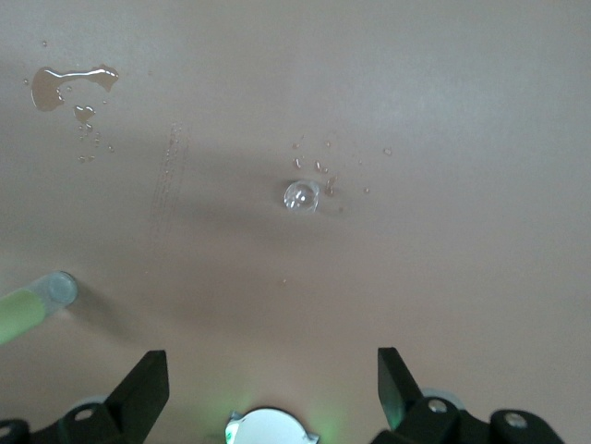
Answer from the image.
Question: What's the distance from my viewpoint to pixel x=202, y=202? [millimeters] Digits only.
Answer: 629

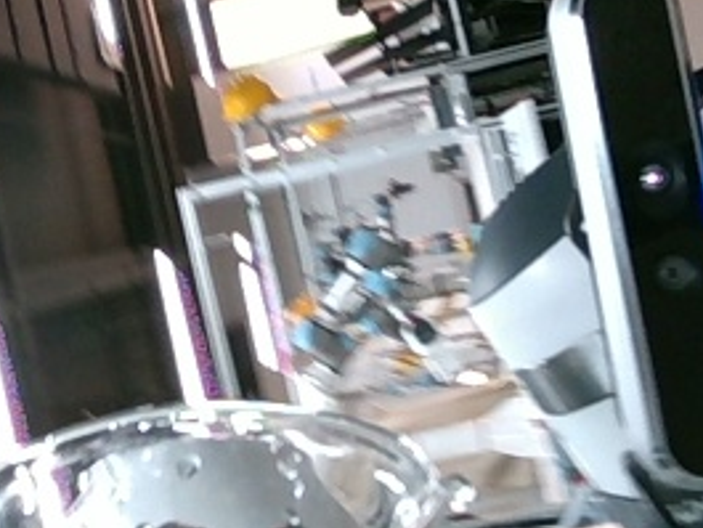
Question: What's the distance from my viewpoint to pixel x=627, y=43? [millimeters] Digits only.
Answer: 188

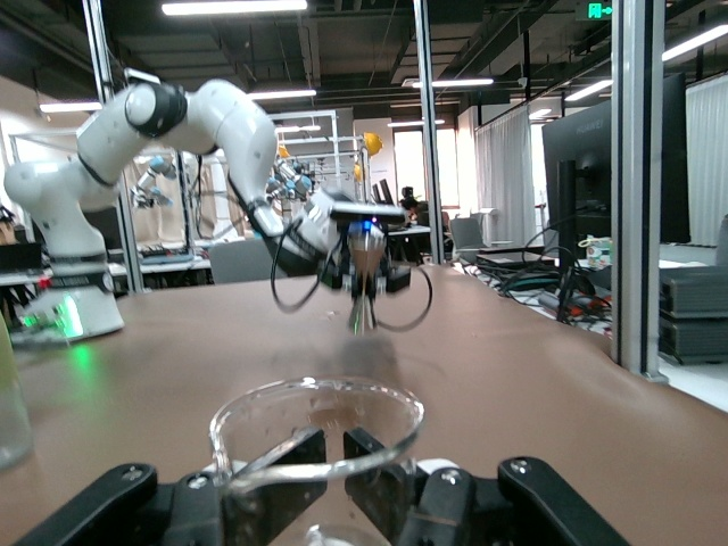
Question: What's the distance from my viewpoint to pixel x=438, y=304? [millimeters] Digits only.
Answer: 1064

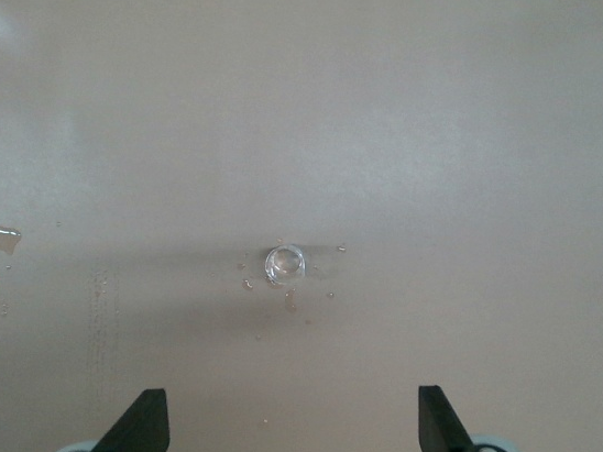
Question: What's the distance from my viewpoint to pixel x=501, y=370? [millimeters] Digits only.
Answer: 623

